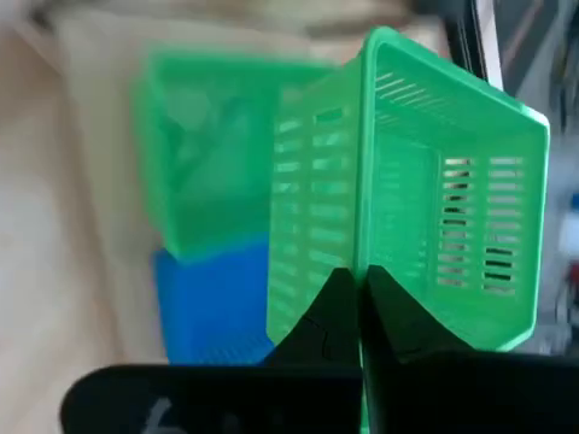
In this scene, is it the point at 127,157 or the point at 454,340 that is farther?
the point at 127,157

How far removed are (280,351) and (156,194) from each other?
221 millimetres

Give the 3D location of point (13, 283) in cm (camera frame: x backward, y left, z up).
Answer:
(-25.7, 17.6, -4.3)

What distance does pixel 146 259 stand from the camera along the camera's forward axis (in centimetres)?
28.2

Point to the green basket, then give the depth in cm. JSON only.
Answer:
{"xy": [423, 206], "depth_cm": 22.6}

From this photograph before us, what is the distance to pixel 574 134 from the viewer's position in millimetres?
3957

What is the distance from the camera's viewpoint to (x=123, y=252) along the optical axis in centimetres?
28.2

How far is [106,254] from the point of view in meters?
0.29

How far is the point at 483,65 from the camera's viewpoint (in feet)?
2.20

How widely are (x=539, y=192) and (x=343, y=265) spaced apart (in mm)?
141

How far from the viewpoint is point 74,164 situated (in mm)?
268

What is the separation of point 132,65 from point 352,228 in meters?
0.22

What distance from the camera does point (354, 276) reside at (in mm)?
104

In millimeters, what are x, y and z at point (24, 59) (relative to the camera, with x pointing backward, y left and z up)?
(-238, 157, 93)

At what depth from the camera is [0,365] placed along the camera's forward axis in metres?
0.26

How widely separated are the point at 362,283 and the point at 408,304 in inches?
0.82

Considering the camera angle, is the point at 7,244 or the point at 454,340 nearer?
the point at 454,340

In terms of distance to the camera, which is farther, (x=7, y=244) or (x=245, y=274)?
(x=245, y=274)
